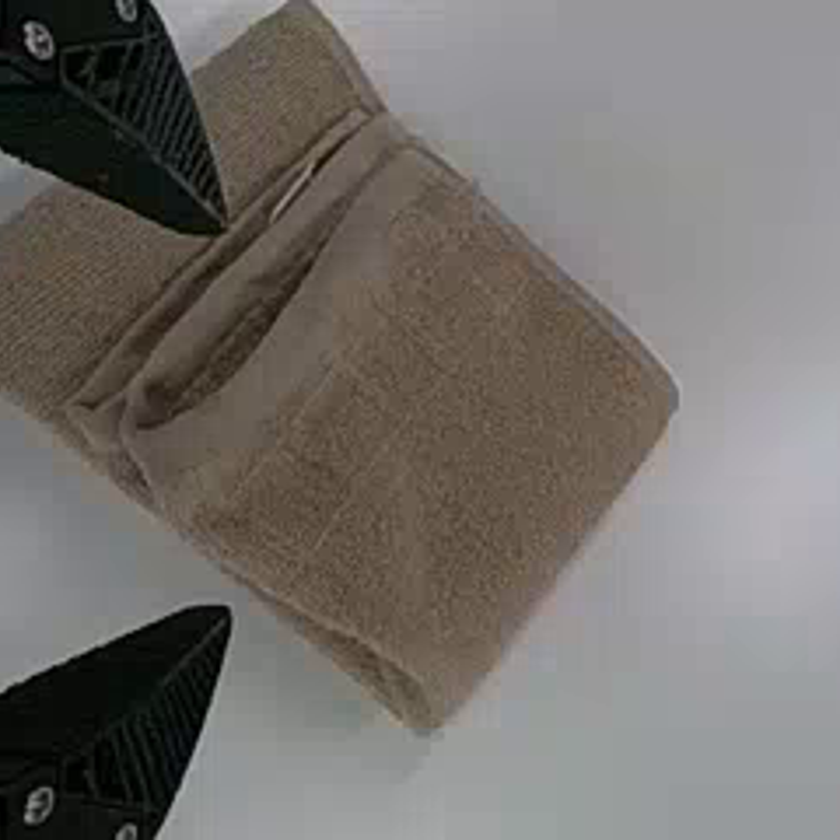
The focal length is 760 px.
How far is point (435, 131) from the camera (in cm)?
31.9
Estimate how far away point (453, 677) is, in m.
0.29
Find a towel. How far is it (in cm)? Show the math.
Position in the image: (337, 376)
Opposite edges: (165, 524), (489, 199)
Size in pixels = √((489 - 165)² + (524 - 199)²) = 459 px
True size ≈ 16.8 cm
Distance = focal length · true size / size in pixels = 760 · 16.8 / 459 = 27.8 cm
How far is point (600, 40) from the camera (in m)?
0.36
